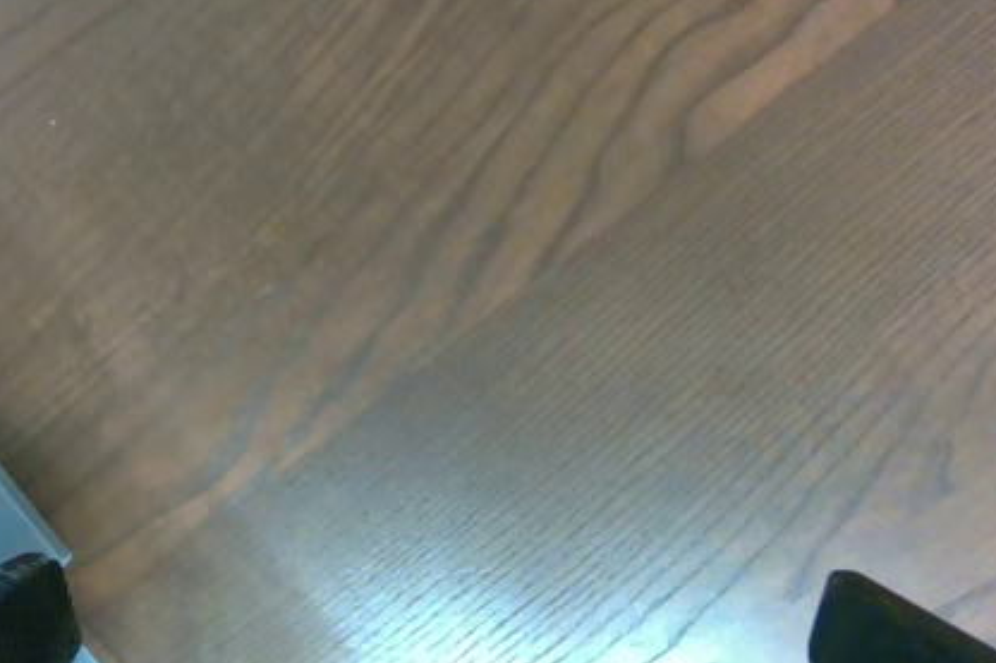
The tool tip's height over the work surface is 23 centimetres.
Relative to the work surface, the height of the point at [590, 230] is 0 centimetres.
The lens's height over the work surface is 33 centimetres.
